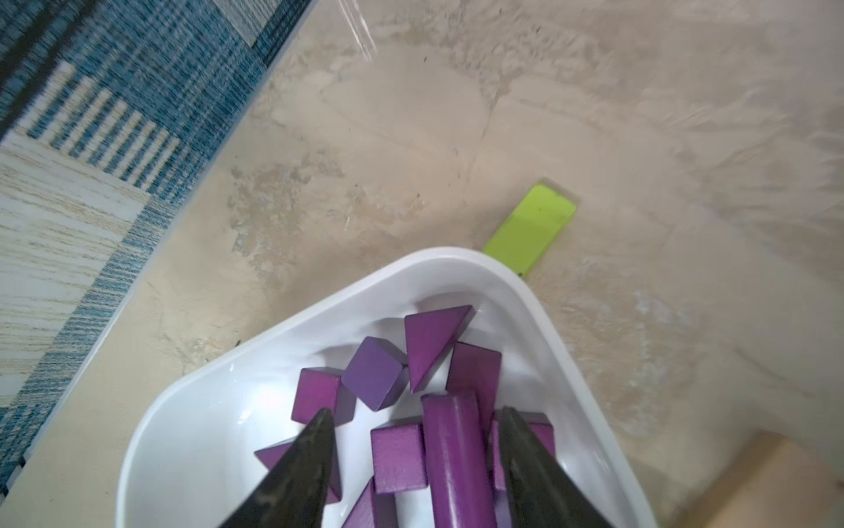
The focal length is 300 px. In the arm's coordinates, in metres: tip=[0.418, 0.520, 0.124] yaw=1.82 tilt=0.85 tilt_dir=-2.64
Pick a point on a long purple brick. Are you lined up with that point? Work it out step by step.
Long purple brick: pixel (457, 452)
Spot straight below the gripper: (454, 411)
Gap right in the picture ≈ 0.002 m
Gap up in the picture ≈ -0.018 m
Picture right, in the arm's axes = (cos(yaw), sin(yaw)) = (cos(1.82), sin(1.82)) = (-0.247, 0.969)
Picture up, in the arm's axes = (-sin(yaw), cos(yaw)) = (-0.969, -0.247)
Move = gap right × picture right + gap up × picture up = 0.002 × (-0.247, 0.969) + (-0.018) × (-0.969, -0.247) = (0.017, 0.006) m
Target = tip + move = (0.418, 0.520) + (0.017, 0.006) = (0.435, 0.526) m
Length of the move = √(0.017² + 0.006²) = 0.018 m
Lined up (within 0.02 m)? 0.018 < 0.02, so yes
